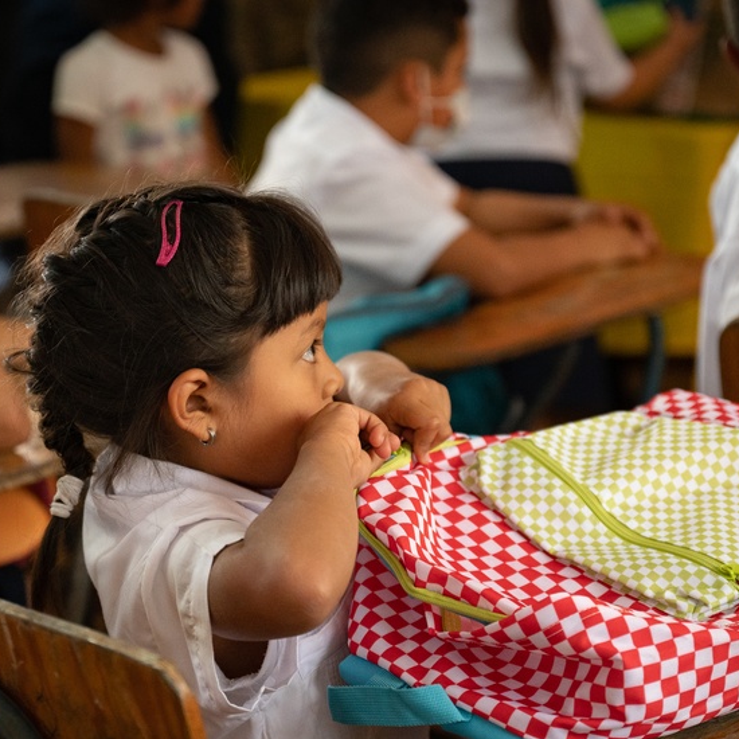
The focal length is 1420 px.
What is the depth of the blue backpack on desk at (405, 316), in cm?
241.6
